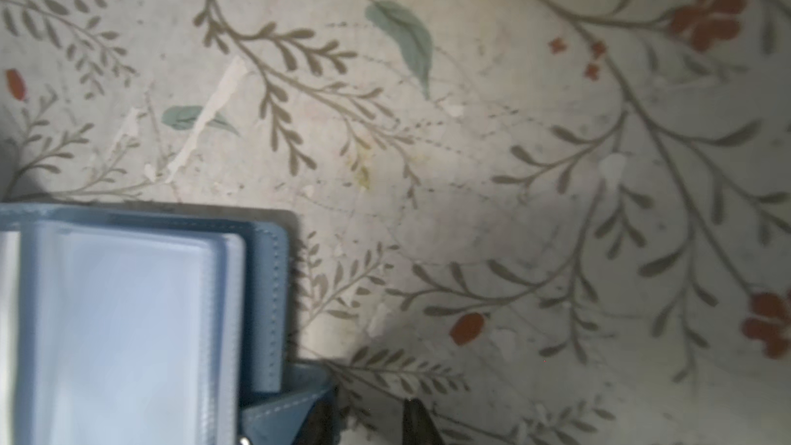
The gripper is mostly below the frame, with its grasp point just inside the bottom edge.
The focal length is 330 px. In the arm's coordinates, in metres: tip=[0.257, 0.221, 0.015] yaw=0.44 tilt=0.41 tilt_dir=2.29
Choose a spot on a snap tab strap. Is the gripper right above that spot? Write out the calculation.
Snap tab strap: at (282, 415)
Where the gripper would land: (376, 407)
Gap right in the image: about -0.026 m
Gap up in the image: about 0.001 m
Image right, in the arm's axes = (cos(yaw), sin(yaw)) = (cos(0.44), sin(0.44)) = (0.905, 0.426)
Image up, in the arm's axes = (-sin(yaw), cos(yaw)) = (-0.426, 0.905)
Move = gap right * image right + gap up * image up = -0.026 * (0.905, 0.426) + 0.001 * (-0.426, 0.905) = (-0.024, -0.010) m
New position = tip + move = (0.257, 0.221) + (-0.024, -0.010) = (0.233, 0.211) m
Distance to move = sqrt((-0.024)^2 + (-0.010)^2) = 0.026 m
Lined up (within 0.02 m)? 0.026 >= 0.02, so no
